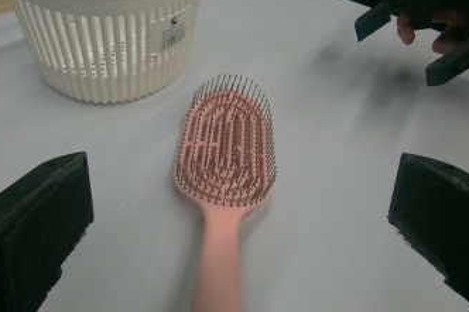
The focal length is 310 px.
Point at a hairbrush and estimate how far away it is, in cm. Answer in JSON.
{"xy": [225, 177], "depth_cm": 21.5}
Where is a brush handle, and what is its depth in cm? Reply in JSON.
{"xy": [216, 295], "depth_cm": 15.4}
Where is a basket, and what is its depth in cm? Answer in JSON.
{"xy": [108, 21], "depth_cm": 21.3}
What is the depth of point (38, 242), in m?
0.06
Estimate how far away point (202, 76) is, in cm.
32.1
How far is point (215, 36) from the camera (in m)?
0.38
